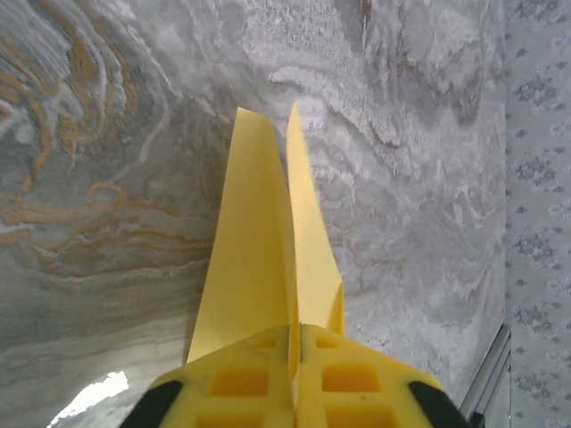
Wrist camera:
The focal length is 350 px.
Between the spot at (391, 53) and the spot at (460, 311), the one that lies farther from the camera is the spot at (460, 311).
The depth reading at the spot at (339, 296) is 177 mm.
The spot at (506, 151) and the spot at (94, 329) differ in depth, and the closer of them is the spot at (94, 329).
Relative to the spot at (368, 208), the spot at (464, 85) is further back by 135 mm.
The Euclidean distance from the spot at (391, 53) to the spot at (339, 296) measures 150 mm.
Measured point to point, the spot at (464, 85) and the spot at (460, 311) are 222 mm apart.
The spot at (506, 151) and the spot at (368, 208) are 452 mm apart.
